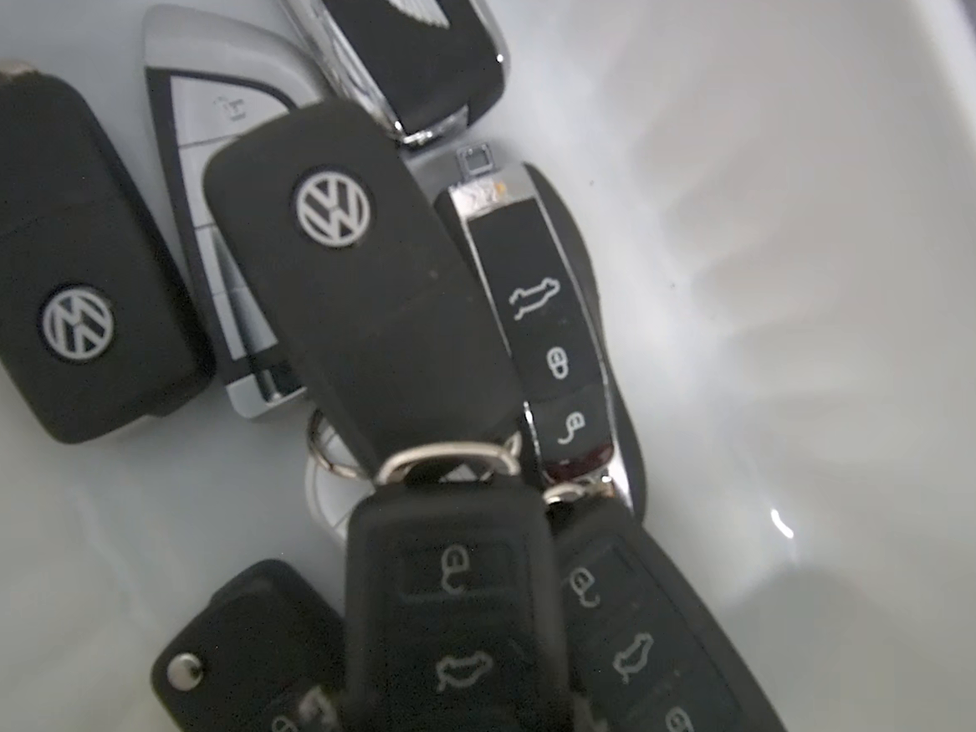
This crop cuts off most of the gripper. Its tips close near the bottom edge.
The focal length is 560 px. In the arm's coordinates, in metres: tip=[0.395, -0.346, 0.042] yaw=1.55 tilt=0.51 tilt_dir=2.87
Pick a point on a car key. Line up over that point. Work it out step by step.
Car key: pixel (454, 651)
Where the gripper would land: (460, 721)
Error right in the image ~ -0.003 m
Error up in the image ~ 0.016 m
Image right, in the arm's axes = (cos(yaw), sin(yaw)) = (cos(1.55), sin(1.55)) = (0.021, 1.000)
Image up, in the arm's axes = (-sin(yaw), cos(yaw)) = (-1.000, 0.021)
Move = error right * image right + error up * image up = -0.003 * (0.021, 1.000) + 0.016 * (-1.000, 0.021) = (-0.016, -0.003) m
New position = tip + move = (0.395, -0.346) + (-0.016, -0.003) = (0.379, -0.349) m
Distance to move = sqrt((-0.016)**2 + (-0.003)**2) = 0.016 m
Lined up already (within 0.02 m)? 0.016 < 0.02, so yes
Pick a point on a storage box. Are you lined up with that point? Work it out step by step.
Storage box: pixel (966, 417)
Where the gripper would land: (460, 721)
Error right in the image ~ 0.085 m
Error up in the image ~ 0.048 m
Image right, in the arm's axes = (cos(yaw), sin(yaw)) = (cos(1.55), sin(1.55)) = (0.021, 1.000)
Image up, in the arm's axes = (-sin(yaw), cos(yaw)) = (-1.000, 0.021)
Move = error right * image right + error up * image up = 0.085 * (0.021, 1.000) + 0.048 * (-1.000, 0.021) = (-0.046, 0.086) m
New position = tip + move = (0.395, -0.346) + (-0.046, 0.086) = (0.349, -0.260) m
Distance to move = sqrt((-0.046)**2 + 0.086**2) = 0.098 m
Lined up (within 0.02 m)? 0.098 >= 0.02, so no
